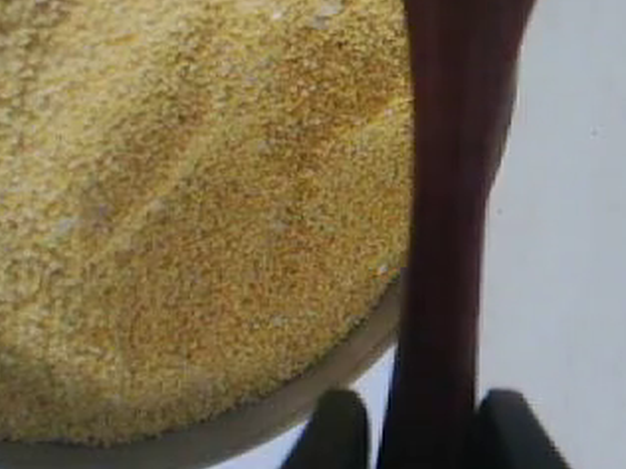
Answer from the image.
- If you stretched a string from point x=389, y=311 straight to point x=581, y=266, how long would it be? (in mm)
- 235 millimeters.
- Distance of point x=581, y=266 from the lens? (in mm)
- 466 millimeters.
- Find the distance between point x=625, y=418 and point x=375, y=280. (in mm)
- 413 millimeters.
- Can you tell how far point x=625, y=224 is from the camera? (in mm)
- 477 millimeters.
- What's the straight distance from point x=72, y=192 over to point x=625, y=224? (in mm)
- 348 millimeters.
- Distance of point x=72, y=192 from the lens? (in mm)
- 193 millimeters.
- Pick the nearer of point x=389, y=311 and point x=625, y=418.
- Point x=389, y=311.
- Depth estimate for point x=90, y=398, please. (in mm)
- 213 millimeters.
